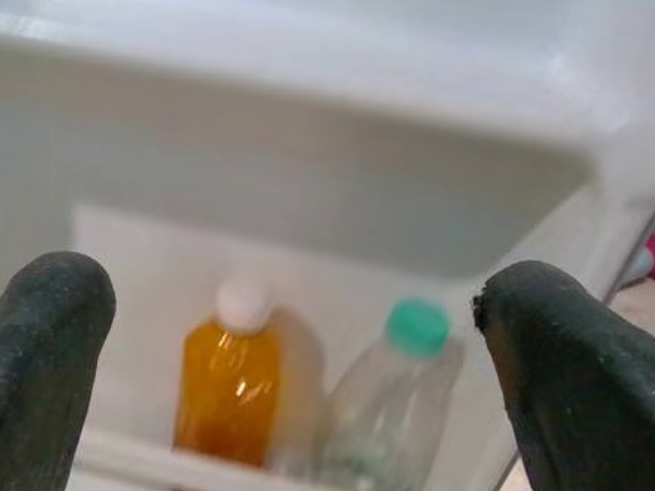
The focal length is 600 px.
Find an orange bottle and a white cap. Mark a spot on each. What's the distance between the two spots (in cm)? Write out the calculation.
Orange bottle: pixel (229, 394), depth: about 32.5 cm
White cap: pixel (242, 304), depth: about 30.9 cm
Difference across the image: about 5.1 cm
Depth difference = 32.5 - 30.9 = 1.6 cm
Straight-line distance = sqrt(difference across the image^2 + depth difference^2) = sqrt(5.1^2 + 1.6^2) = 5.3 cm
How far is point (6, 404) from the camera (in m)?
0.063
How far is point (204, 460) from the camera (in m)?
0.338
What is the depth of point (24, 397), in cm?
6.6
